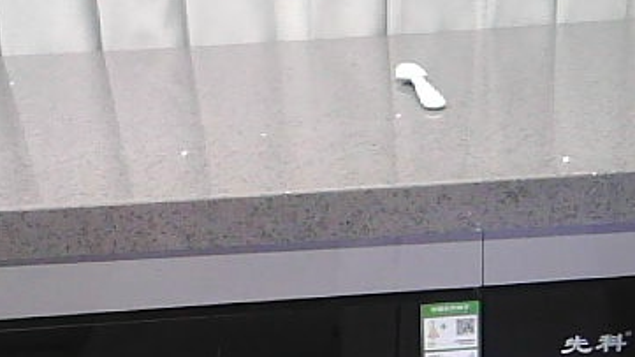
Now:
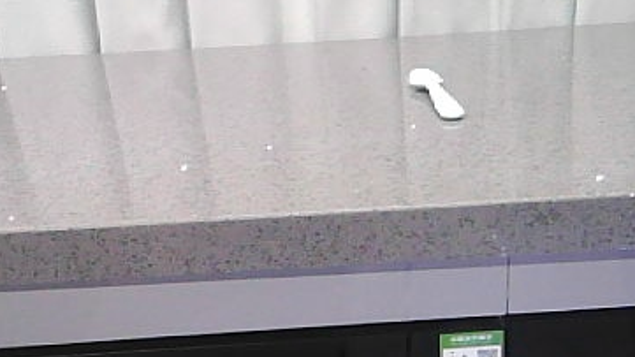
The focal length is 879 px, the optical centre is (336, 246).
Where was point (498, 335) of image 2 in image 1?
[475, 305]
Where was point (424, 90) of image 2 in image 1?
[410, 83]
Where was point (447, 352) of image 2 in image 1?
[428, 321]
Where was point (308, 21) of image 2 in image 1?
[301, 21]
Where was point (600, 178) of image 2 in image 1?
[567, 159]
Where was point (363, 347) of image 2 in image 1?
[350, 317]
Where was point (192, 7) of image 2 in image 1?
[190, 7]
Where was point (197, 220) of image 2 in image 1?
[198, 198]
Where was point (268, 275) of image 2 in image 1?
[262, 249]
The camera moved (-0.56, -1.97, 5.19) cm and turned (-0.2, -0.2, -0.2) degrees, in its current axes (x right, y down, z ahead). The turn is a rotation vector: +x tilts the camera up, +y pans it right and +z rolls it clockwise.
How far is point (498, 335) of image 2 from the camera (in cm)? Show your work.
Match in image 1: (475, 305)
Lens distortion: small
Corrected for the turn = (475, 305) rotated by (0.2, 0.2, 0.2) degrees = (478, 302)
Disparity in y = 302 - 335 = -33 px
Pixels from centre = 302 - 246 = 56 px
Depth = (focal length × move down - pixels from centre × move ahead) / disparity = (879 × (-1.97) - 56 × 5.19) / (-33) = (-1731.63 - 290.64) / (-33) = -2022.27 / (-33) = 61.3 cm
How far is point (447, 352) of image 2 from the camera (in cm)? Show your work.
Match in image 1: (428, 321)
Lens distortion: small
Corrected for the turn = (428, 321) rotated by (0.2, 0.2, 0.2) degrees = (431, 318)
Disparity in y = 318 - 352 = -34 px
Pixels from centre = 318 - 246 = 72 px
Depth = (focal length × move down - pixels from centre × move ahead) / disparity = (879 × (-1.97) - 72 × 5.19) / (-34) = (-1731.63 - 373.68) / (-34) = -2105.31 / (-34) = 61.9 cm
